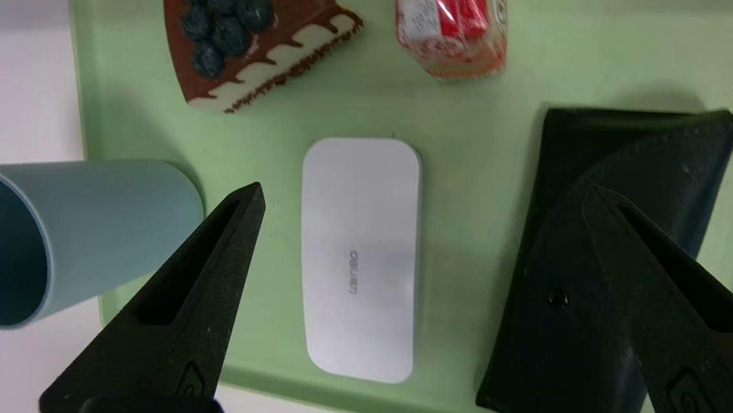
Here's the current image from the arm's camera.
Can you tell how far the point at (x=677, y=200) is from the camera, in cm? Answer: Depth: 16 cm.
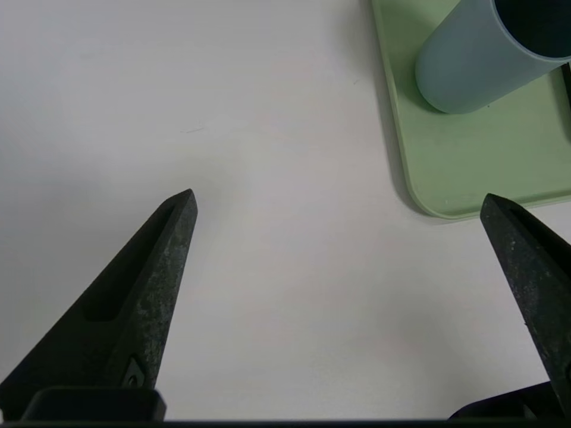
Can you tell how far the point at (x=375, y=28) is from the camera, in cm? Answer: Depth: 30 cm.
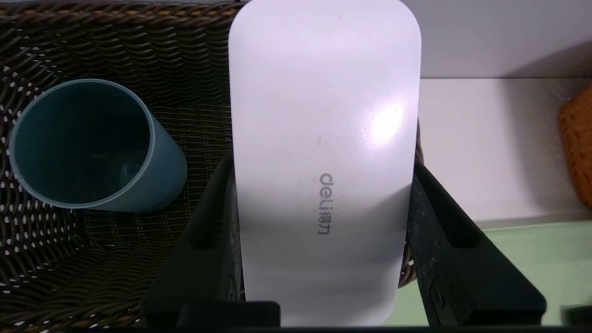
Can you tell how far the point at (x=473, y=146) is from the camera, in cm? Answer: Depth: 33 cm.
